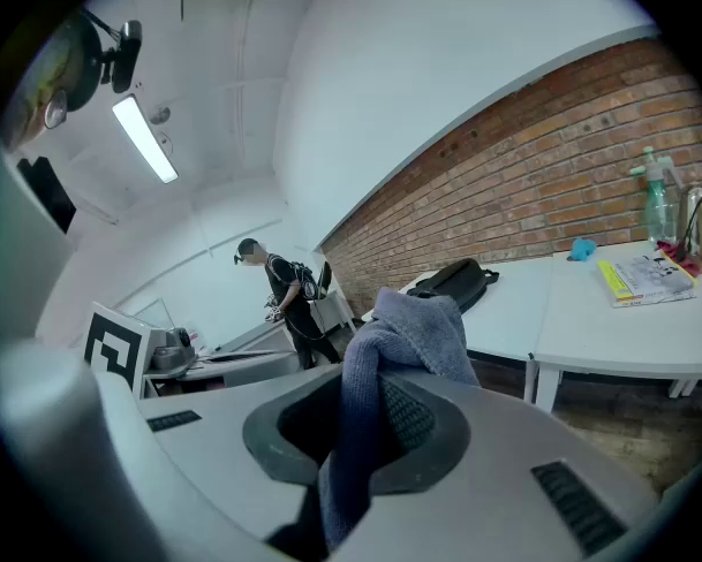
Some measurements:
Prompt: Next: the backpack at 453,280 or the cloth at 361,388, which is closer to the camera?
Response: the cloth

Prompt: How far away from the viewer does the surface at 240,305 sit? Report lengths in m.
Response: 2.449 metres

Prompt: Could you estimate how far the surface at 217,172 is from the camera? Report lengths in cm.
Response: 216.0 centimetres

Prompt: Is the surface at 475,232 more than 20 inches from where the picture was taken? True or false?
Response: true

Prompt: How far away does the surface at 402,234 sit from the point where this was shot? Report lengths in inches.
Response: 48.8 inches

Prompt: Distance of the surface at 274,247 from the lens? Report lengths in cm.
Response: 269.7 centimetres

